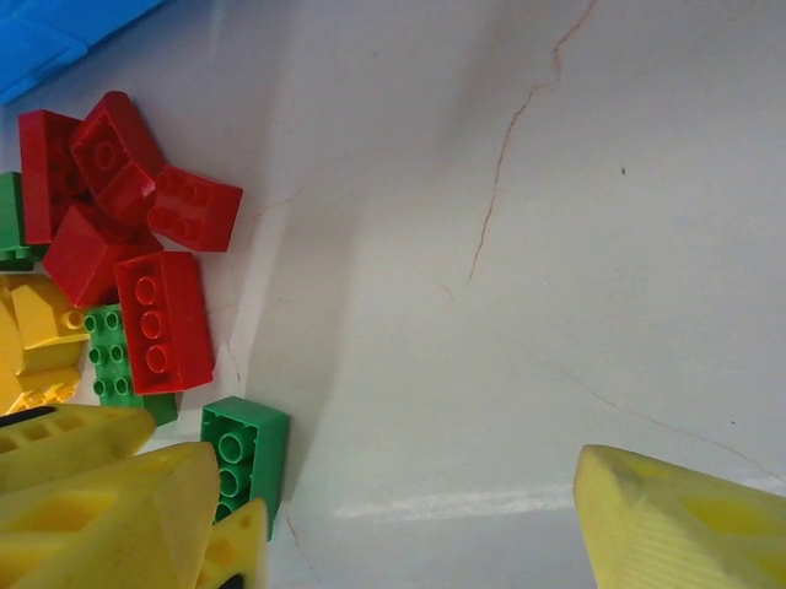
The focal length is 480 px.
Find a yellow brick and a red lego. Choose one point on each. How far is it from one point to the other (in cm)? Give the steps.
Yellow brick: pixel (47, 319), depth: about 23.5 cm
Red lego: pixel (160, 285), depth: about 22.1 cm
Gap across the image: about 6.5 cm
Depth gap = 23.5 - 22.1 = 1.4 cm
Straight-line distance = sqrt(gap across the image^2 + depth gap^2) = sqrt(6.5^2 + 1.4^2) = 6.6 cm
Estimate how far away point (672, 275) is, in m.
0.159
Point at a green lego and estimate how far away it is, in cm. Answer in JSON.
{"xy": [247, 432], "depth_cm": 20.9}
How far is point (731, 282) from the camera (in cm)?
15.2
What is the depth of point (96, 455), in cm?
19.1
